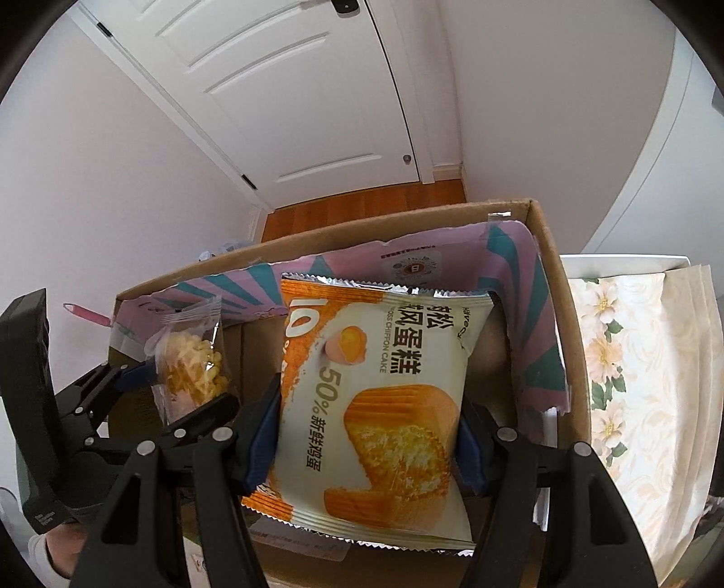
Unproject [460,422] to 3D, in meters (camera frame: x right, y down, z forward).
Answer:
(0.033, 0.039, 0.085)

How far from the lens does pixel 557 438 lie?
80 millimetres

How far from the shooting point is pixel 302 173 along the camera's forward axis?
109.4 cm

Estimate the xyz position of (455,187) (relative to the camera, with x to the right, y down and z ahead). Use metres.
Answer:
(0.399, -0.521, 1.070)

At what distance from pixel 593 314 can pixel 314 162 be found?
1.135 m

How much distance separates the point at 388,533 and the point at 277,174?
1.279m

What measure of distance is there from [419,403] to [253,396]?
0.566ft

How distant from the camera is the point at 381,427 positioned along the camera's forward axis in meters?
0.084

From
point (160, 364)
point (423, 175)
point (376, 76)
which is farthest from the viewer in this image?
point (423, 175)

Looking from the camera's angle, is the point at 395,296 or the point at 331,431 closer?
the point at 331,431

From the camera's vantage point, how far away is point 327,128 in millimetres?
867

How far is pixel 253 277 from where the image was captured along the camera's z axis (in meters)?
0.149

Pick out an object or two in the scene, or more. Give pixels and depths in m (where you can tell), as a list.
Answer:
- wooden floor (362, 199): 1.186 m
- floral cloth (634, 362)
- orange chiffon cake packet (385, 407): 0.086 m

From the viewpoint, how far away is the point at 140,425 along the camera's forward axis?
17.7 cm

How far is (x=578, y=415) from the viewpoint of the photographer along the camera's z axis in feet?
0.227

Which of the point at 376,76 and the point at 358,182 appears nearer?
the point at 376,76

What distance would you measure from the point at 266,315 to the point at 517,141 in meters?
0.402

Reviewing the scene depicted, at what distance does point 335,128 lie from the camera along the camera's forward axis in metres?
0.869
